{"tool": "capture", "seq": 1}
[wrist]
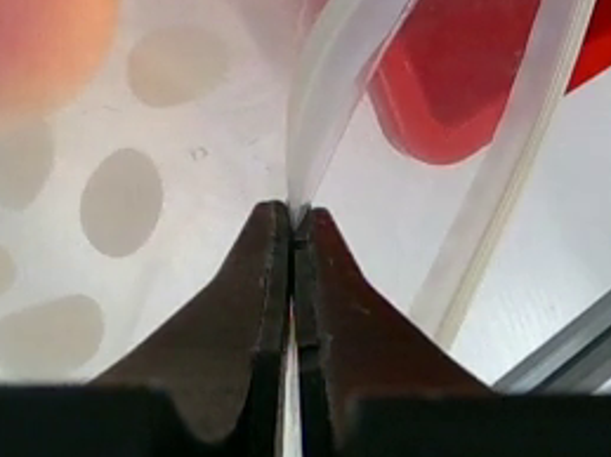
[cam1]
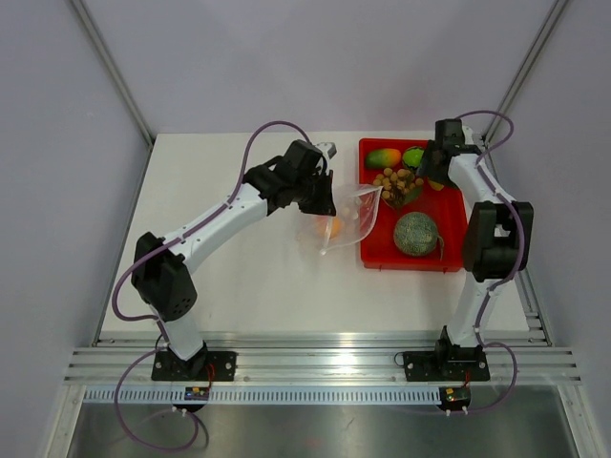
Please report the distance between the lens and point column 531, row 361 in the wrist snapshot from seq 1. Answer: about 17.8 inches
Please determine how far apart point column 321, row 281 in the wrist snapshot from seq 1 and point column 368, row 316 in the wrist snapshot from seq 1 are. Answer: about 0.5 inches
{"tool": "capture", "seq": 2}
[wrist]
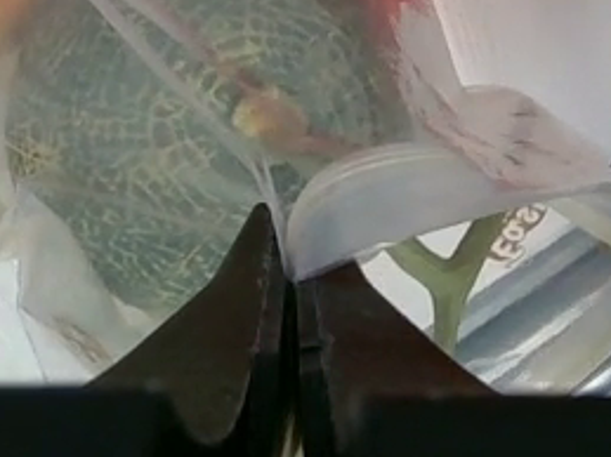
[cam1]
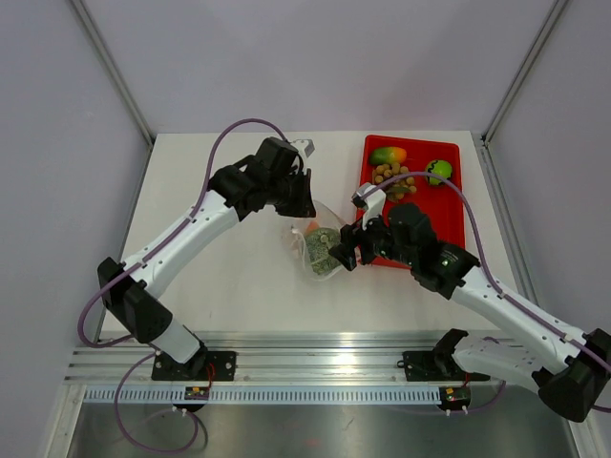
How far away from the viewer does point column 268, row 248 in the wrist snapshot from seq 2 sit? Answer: about 4.8 inches
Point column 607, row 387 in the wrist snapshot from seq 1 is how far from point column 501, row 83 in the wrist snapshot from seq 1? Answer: about 8.9 inches
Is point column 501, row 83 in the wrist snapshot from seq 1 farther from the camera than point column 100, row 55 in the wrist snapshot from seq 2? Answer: yes
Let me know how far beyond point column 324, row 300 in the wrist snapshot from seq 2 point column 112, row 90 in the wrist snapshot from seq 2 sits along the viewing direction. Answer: about 5.6 inches
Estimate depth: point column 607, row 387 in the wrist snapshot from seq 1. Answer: about 18.7 inches
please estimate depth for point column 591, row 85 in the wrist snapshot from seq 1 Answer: about 16.4 inches
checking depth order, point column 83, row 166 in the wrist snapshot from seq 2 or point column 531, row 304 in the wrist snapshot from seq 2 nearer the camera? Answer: point column 83, row 166 in the wrist snapshot from seq 2
